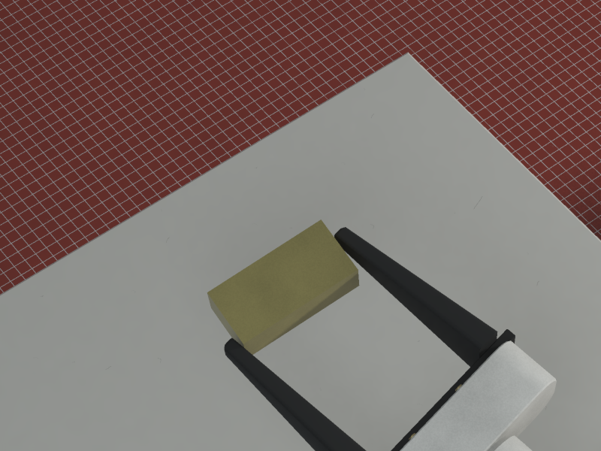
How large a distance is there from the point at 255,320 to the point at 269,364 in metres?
0.165

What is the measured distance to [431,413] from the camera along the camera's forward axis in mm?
1049

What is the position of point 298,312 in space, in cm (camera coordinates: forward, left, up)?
(107.4, 0.1, -4.4)

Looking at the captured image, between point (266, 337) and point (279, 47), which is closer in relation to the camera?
point (266, 337)

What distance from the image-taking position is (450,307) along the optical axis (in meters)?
1.059

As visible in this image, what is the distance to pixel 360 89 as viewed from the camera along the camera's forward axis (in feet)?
4.431

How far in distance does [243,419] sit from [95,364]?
94 mm

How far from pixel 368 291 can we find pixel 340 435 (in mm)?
235

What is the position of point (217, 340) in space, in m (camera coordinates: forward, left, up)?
(1.239, 0.049, -0.068)

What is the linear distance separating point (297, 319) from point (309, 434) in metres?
0.066

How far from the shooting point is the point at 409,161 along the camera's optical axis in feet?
4.322

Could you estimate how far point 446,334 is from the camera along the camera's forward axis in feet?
3.515

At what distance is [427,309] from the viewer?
1.064 meters

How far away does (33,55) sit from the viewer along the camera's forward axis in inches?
97.88

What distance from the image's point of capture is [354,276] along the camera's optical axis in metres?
1.080

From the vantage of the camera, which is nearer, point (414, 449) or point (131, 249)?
point (414, 449)

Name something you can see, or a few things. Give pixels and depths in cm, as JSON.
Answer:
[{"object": "block", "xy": [284, 288], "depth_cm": 107.4}]

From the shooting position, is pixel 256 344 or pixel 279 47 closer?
pixel 256 344
